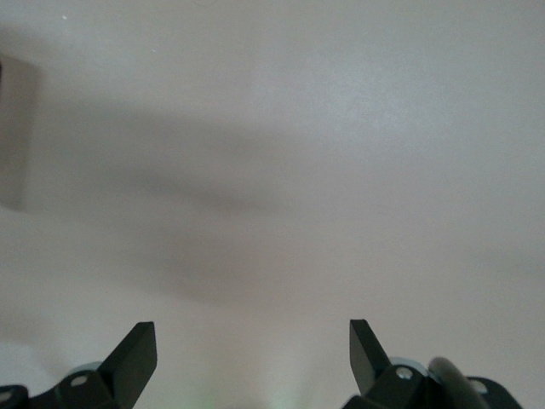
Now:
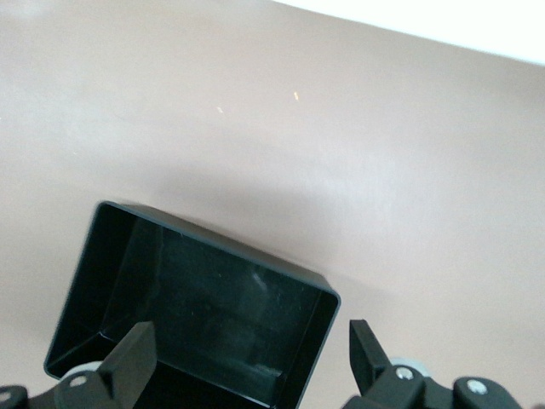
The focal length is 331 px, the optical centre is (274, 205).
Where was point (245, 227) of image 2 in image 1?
[339, 115]
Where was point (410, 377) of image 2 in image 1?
on the gripper
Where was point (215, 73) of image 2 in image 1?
out of view
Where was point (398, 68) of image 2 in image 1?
out of view
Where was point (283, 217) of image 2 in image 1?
[377, 101]
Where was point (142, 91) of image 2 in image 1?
out of view
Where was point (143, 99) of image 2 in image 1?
out of view
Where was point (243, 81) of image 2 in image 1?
out of view
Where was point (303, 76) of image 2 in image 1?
out of view
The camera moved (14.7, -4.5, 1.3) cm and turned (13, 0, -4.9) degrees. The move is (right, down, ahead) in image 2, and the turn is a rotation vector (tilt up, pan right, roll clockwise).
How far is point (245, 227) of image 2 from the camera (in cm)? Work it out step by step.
Match in image 1: (339, 115)
Lens distortion: small
Corrected for the turn = (339, 115) rotated by (-13, 0, 4.9) degrees = (341, 198)
Disparity in x = 341 − 245 = 96 px
Pixels from centre = 341 − 274 = 67 px
Depth = (focal length × move right − pixels from centre × move ahead) / disparity = (331 × 14.7 − 67 × 1.3) / 96 = (4865.7 − 87.1) / 96 = 4778.6 / 96 = 49.8 cm
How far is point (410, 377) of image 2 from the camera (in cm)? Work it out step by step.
Match in image 1: it moves with the camera, so can't triangulate
Depth by eye ≈ 10.1 cm
